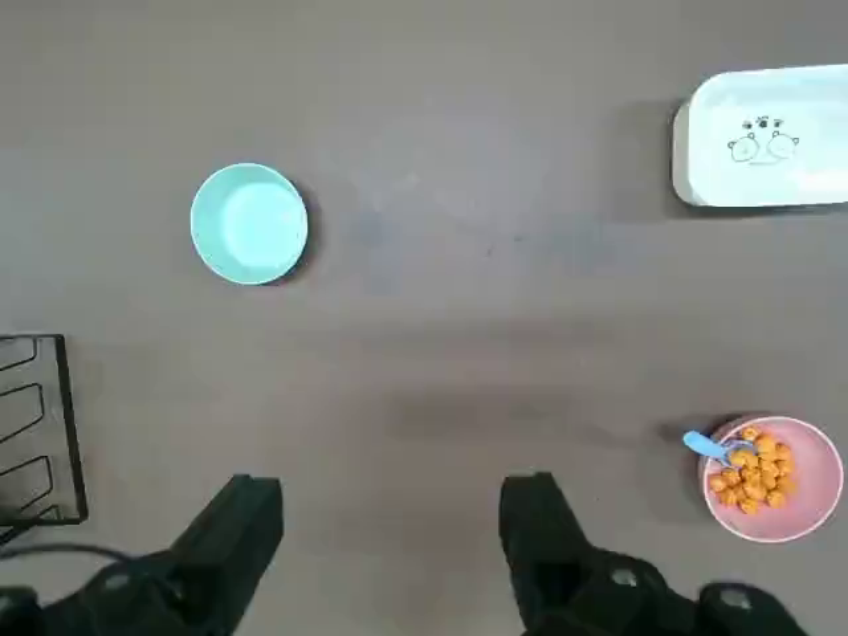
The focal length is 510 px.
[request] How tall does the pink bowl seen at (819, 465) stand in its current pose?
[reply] 5.6 centimeters.
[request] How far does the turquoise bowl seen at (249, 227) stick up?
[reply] 3.6 centimeters.
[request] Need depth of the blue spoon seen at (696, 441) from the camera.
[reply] 48.1 centimeters.
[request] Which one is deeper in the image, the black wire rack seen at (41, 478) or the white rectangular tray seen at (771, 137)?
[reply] The black wire rack.
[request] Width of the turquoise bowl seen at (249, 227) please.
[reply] 11.3 centimeters.
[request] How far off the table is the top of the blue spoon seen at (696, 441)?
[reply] 8.8 centimeters.
